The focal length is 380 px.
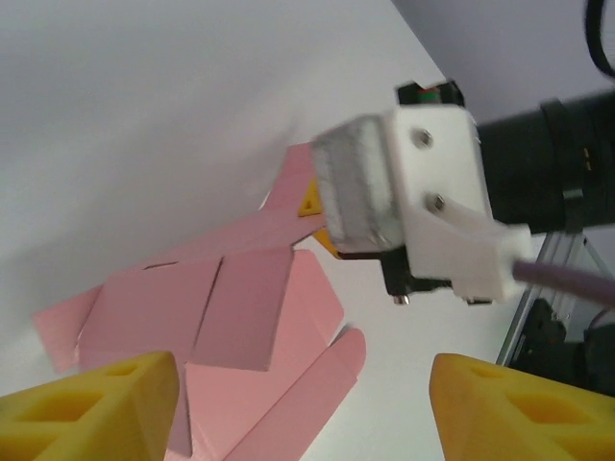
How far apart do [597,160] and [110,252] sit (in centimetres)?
29.4

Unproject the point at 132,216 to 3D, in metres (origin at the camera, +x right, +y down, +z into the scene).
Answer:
(-0.134, -0.011, 0.292)

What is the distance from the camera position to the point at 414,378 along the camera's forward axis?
15.15 inches

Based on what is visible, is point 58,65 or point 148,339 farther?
point 58,65

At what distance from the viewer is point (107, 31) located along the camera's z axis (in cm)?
32.0

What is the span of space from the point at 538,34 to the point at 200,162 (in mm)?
487

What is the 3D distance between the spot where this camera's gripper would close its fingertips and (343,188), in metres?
0.06

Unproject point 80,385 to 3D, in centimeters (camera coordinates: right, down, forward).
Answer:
(-4.3, 3.0, 7.2)

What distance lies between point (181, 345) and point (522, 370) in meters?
0.46

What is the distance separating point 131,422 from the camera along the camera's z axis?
70mm

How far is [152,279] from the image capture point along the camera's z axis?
218mm

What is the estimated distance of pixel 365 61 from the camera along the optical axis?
500mm

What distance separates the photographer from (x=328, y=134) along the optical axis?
5.12 inches

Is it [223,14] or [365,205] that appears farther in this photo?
[223,14]

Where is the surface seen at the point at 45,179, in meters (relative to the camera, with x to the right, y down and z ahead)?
(-0.185, -0.037, 0.266)

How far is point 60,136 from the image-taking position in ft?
0.91

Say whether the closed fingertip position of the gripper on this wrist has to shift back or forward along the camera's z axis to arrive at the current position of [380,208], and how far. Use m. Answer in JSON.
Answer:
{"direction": "forward", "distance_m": 0.029}

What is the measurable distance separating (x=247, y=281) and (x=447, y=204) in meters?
0.09

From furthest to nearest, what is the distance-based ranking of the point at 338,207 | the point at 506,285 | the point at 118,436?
the point at 338,207, the point at 506,285, the point at 118,436

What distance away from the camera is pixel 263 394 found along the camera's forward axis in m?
0.29

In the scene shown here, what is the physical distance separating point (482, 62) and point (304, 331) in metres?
0.50

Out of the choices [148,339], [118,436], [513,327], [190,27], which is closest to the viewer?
[118,436]

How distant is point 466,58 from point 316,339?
1.623 ft

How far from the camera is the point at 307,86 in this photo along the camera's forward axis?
43.2cm

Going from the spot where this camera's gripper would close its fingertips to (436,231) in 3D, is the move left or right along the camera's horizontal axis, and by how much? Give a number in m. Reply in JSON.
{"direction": "right", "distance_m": 0.041}

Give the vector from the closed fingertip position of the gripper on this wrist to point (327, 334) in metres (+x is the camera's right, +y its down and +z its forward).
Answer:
(0.019, 0.059, 0.247)
